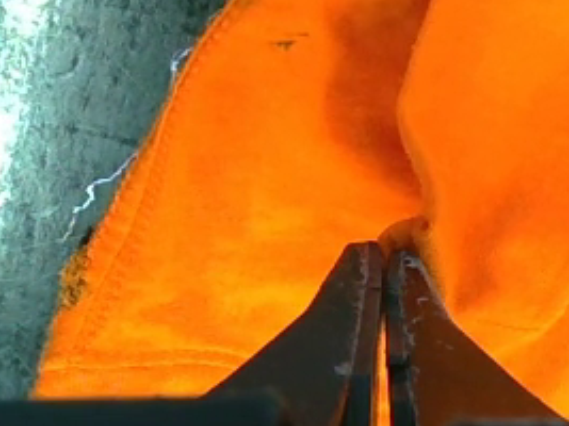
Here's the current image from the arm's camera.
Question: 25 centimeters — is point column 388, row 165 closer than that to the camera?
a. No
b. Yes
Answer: b

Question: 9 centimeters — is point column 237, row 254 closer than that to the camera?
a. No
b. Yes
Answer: a

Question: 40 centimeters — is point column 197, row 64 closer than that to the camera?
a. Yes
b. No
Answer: a

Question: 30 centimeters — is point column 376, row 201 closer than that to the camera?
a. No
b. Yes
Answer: b

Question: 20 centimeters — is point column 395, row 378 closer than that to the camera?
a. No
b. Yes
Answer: b

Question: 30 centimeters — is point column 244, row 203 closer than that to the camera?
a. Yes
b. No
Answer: a

